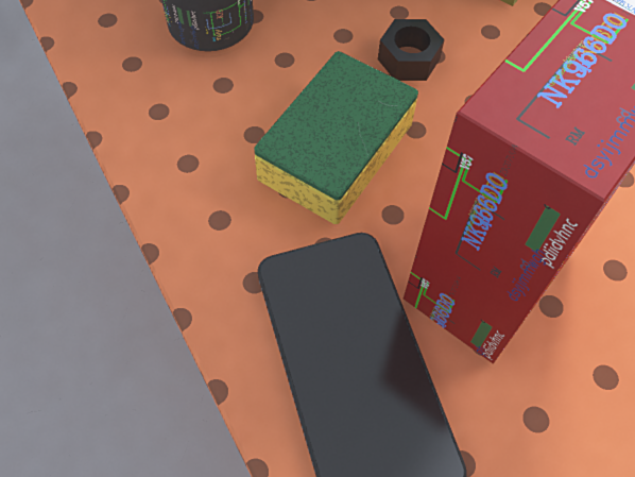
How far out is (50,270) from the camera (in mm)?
1302

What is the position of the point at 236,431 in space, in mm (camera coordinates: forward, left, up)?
(392, 43, -103)

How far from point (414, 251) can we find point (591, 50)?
18.3cm

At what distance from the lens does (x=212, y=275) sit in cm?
43.5

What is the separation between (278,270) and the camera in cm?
42.8

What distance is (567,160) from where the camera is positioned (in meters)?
0.264

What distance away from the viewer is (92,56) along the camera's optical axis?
1.686 feet

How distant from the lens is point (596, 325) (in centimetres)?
42.3

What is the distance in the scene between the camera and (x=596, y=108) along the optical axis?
0.902 feet

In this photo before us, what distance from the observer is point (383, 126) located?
444 millimetres

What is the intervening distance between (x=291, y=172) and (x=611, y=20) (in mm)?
196

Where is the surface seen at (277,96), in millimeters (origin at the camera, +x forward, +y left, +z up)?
(499, 27, 98)

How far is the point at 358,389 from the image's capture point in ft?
1.297

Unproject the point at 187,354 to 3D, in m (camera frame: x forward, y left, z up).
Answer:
(1.232, 0.218, -0.194)
